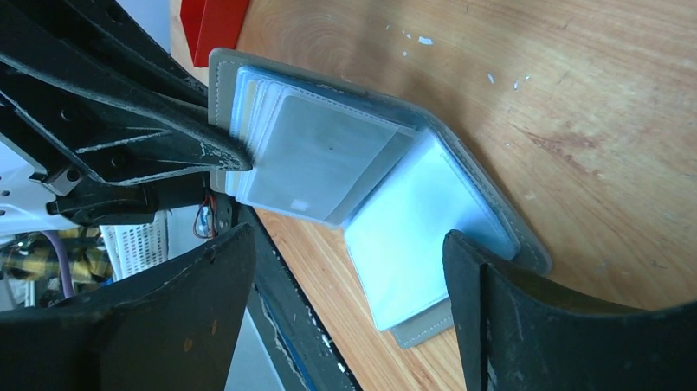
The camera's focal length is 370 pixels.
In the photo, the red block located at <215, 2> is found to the left of the gripper.
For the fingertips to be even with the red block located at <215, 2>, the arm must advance 8.5 in.
